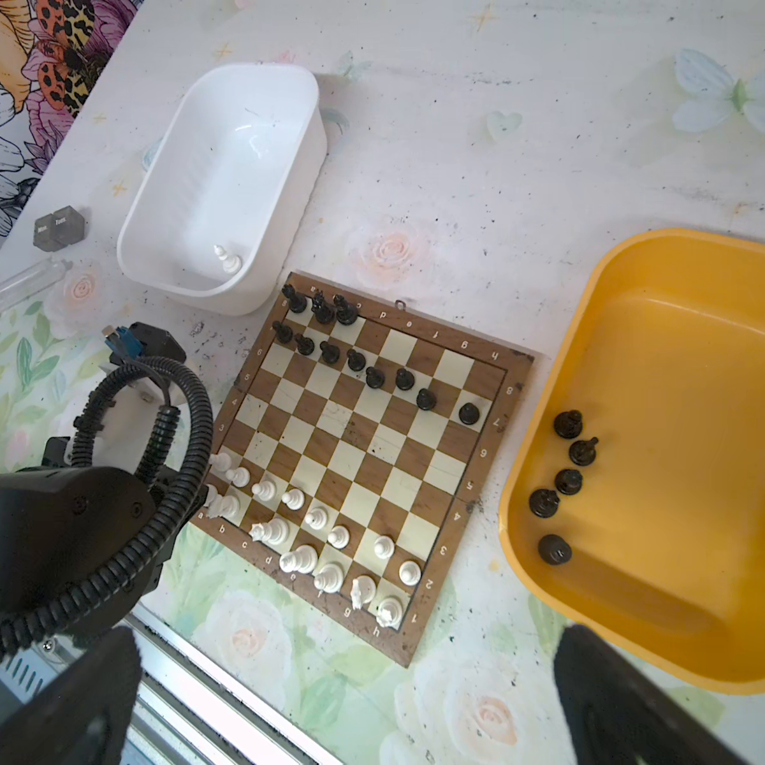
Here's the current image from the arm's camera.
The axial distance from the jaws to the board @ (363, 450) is 240 millimetres.
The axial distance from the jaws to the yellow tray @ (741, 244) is 220 millimetres.
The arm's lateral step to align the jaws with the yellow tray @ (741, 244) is 252 millimetres to the right.
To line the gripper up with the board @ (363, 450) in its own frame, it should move 16 millimetres to the right and 106 millimetres down.
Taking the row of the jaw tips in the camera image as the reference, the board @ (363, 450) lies above it.
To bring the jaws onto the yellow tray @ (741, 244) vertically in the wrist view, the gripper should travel 50 millimetres up.
